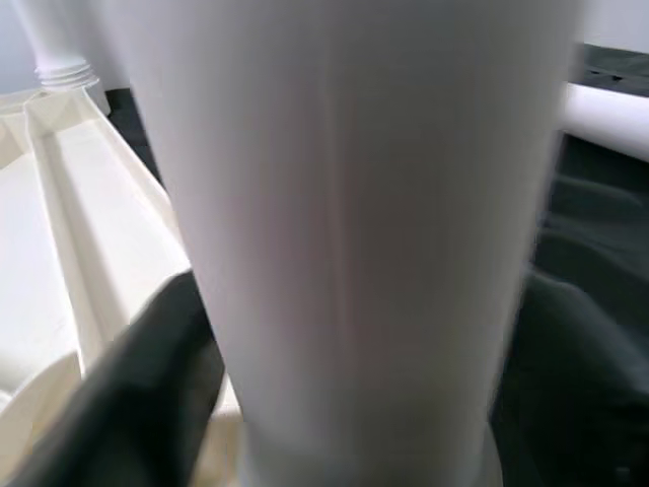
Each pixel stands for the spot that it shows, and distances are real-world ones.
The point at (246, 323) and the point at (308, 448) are two centimetres apart.
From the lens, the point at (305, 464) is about six centimetres away.
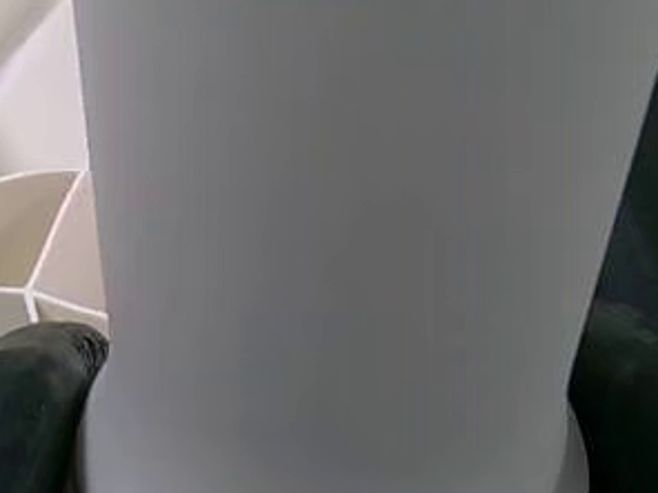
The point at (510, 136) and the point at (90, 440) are four centimetres apart.
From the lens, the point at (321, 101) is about five centimetres away.
